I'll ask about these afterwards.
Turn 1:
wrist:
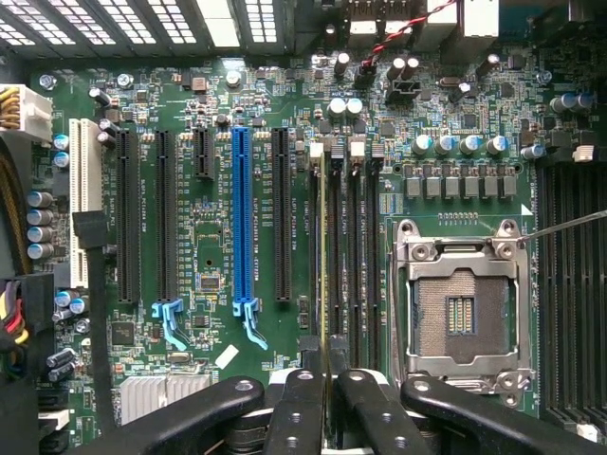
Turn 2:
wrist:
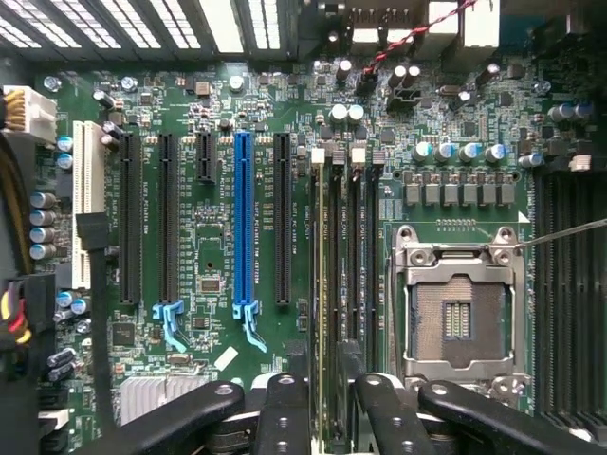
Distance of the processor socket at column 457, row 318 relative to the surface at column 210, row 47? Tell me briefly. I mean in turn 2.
Roughly 7.8 inches.
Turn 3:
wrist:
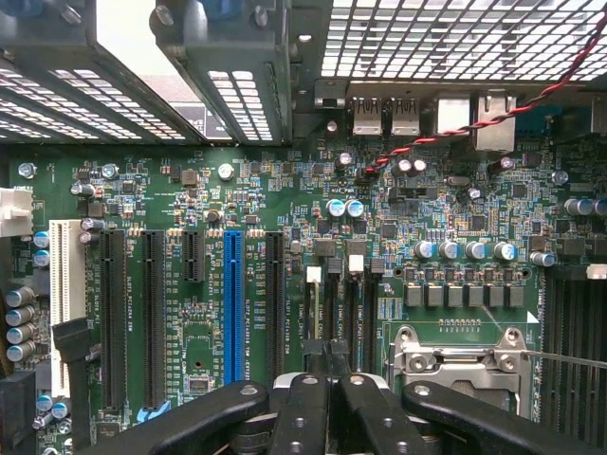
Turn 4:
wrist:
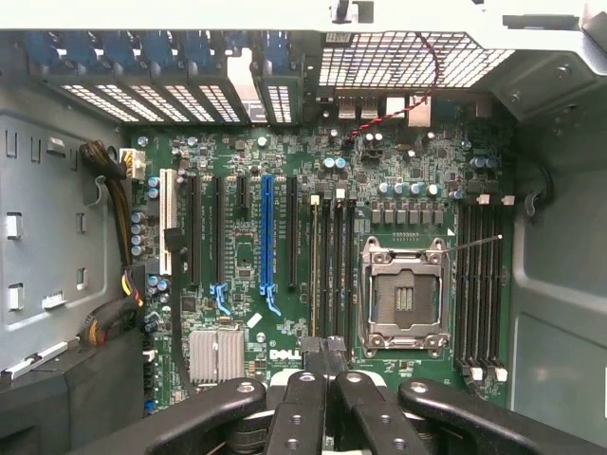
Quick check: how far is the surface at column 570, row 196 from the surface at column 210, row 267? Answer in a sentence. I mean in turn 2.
The distance is about 8.1 inches.
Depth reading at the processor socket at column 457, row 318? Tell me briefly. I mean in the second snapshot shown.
Looks like 8.1 inches.
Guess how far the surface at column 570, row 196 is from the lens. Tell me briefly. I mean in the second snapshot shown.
8.2 inches, roughly.
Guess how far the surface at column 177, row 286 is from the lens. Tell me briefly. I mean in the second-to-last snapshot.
About 7.6 inches from the camera.
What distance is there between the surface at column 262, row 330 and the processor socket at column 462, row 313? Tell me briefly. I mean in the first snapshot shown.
roughly 4.3 inches
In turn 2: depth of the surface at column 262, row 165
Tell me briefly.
Estimated at 8.2 inches.
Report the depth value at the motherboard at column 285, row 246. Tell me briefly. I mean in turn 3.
7.6 inches.
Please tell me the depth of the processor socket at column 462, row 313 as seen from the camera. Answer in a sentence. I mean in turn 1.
The processor socket at column 462, row 313 sits about 8.0 inches away.
